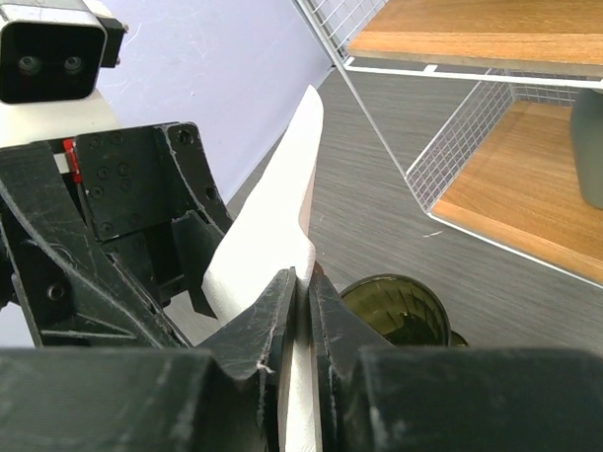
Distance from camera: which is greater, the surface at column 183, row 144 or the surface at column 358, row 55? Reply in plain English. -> Between the surface at column 183, row 144 and the surface at column 358, row 55, the greater distance from the camera belongs to the surface at column 358, row 55.
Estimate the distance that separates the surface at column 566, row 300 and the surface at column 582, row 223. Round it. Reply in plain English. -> A string stretched from the surface at column 566, row 300 to the surface at column 582, row 223 would measure 3 in.
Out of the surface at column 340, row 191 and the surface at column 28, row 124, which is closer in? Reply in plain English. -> Of the surface at column 340, row 191 and the surface at column 28, row 124, nearest the camera position is the surface at column 28, row 124.
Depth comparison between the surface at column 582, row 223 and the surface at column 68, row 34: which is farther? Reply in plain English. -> Of the two, the surface at column 582, row 223 and the surface at column 68, row 34, the farther is the surface at column 582, row 223.
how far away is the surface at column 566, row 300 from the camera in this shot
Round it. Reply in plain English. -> Along the camera's viewing axis, the surface at column 566, row 300 is 16 in out.
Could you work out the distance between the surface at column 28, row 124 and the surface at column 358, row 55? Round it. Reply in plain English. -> The 3D distance between the surface at column 28, row 124 and the surface at column 358, row 55 comes to 11 in.
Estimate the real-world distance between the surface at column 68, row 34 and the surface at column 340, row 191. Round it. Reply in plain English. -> The direct distance between the surface at column 68, row 34 and the surface at column 340, row 191 works out to 20 in.
